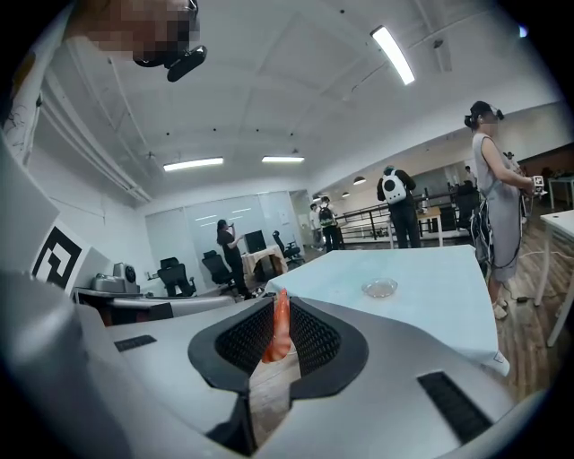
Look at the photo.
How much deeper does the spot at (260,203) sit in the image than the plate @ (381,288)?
3.42 m
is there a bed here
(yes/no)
no
